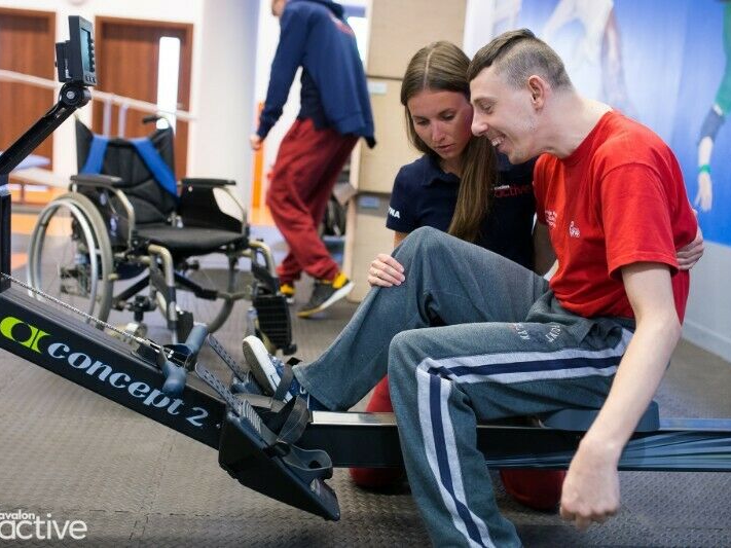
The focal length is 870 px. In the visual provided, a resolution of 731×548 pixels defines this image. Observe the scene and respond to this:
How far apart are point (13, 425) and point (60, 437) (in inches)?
6.6

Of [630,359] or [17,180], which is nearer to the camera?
[630,359]

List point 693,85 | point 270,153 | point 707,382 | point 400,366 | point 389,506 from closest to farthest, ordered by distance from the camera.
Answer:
point 400,366, point 389,506, point 707,382, point 693,85, point 270,153

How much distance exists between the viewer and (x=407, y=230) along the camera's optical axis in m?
2.11

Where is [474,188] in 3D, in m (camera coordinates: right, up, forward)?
(0.24, 0.18, 1.89)

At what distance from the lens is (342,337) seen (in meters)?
1.65

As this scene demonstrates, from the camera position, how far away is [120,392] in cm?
153

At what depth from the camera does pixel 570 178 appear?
4.93 ft

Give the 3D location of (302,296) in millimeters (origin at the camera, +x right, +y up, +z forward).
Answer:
(-321, -116, 4462)

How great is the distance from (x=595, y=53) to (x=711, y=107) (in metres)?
0.94

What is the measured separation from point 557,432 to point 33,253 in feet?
7.55

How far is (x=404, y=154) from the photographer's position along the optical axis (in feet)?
13.8

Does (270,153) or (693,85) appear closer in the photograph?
(693,85)

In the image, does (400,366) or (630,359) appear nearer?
(630,359)

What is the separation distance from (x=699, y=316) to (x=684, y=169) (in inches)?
26.3

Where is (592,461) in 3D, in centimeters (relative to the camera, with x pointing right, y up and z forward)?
(30, -25, 117)

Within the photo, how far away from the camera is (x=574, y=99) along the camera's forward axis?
1475mm

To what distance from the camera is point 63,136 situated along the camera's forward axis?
8833 millimetres

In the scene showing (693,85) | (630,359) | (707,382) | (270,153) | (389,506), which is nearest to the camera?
(630,359)

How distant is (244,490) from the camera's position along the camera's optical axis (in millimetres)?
2003

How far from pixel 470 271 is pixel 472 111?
40 centimetres

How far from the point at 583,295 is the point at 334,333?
86.4 inches

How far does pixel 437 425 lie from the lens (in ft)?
4.66
